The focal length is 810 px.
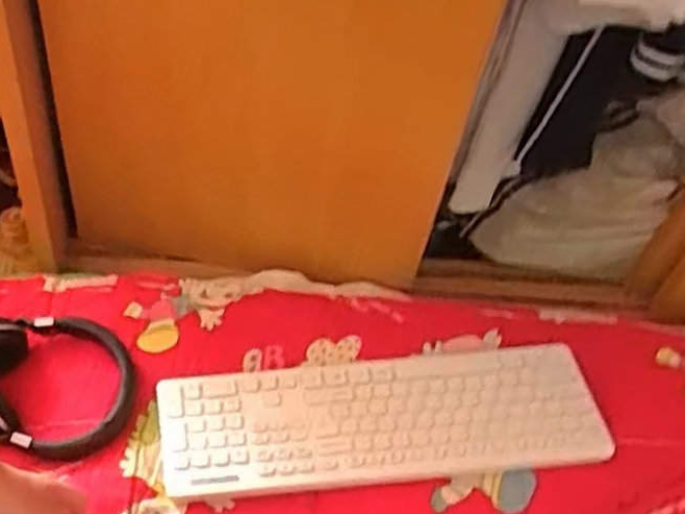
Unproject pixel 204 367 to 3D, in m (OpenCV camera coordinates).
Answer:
(-0.145, 0.115, 0.823)

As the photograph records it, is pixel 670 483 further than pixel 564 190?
No

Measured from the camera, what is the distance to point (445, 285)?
1.05 metres

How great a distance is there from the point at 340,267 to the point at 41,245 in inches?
14.89

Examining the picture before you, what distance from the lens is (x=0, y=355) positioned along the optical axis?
0.78m

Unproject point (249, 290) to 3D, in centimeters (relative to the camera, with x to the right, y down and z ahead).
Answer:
(-10.7, 3.8, 90.6)

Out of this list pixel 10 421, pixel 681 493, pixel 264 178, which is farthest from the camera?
pixel 264 178

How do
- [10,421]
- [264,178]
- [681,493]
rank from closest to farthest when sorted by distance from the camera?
[10,421] < [681,493] < [264,178]

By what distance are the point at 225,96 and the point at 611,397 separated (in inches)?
20.45

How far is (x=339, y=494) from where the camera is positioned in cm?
76.0

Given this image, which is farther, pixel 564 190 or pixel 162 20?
pixel 564 190

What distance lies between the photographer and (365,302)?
91.5cm

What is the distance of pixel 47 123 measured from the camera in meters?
0.86

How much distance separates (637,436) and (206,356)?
440mm

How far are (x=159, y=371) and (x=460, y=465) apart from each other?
12.31 inches

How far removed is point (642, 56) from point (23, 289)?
2.191 feet

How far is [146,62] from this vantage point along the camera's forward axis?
896 mm

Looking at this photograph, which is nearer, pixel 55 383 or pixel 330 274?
pixel 55 383

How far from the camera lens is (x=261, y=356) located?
0.84 meters

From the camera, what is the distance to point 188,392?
0.80m

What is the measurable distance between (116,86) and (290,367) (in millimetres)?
396

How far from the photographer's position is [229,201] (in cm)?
105.1

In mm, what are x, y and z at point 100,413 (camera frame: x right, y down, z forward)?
(-242, 156, 770)
